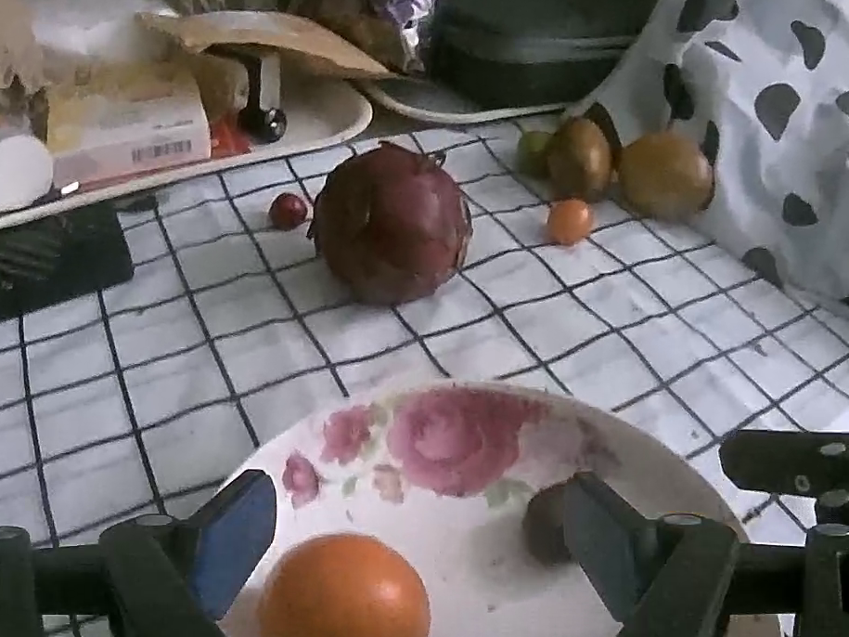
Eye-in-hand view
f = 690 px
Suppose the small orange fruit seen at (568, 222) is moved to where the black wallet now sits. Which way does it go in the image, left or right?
left

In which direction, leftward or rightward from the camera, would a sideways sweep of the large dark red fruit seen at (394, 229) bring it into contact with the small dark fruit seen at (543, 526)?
rightward

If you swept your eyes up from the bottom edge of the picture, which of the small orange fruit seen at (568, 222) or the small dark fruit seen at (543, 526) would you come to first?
the small dark fruit

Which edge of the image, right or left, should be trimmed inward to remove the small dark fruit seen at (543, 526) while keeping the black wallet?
right

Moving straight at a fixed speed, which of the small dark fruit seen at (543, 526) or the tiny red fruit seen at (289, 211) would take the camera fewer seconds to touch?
the small dark fruit

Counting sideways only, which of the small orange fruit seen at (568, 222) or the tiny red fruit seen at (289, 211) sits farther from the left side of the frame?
the small orange fruit

